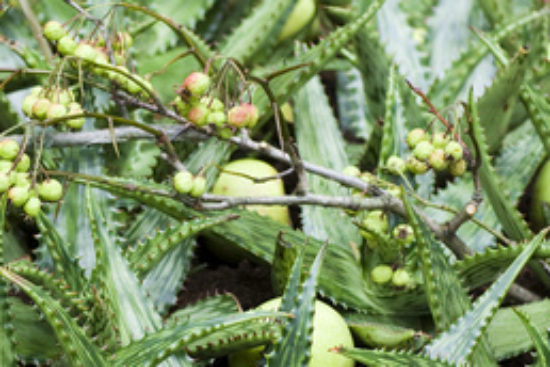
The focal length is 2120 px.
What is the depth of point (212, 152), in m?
1.211
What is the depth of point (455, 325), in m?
1.086
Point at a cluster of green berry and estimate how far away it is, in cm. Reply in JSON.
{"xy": [101, 58], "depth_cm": 105.9}
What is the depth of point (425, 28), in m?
1.346
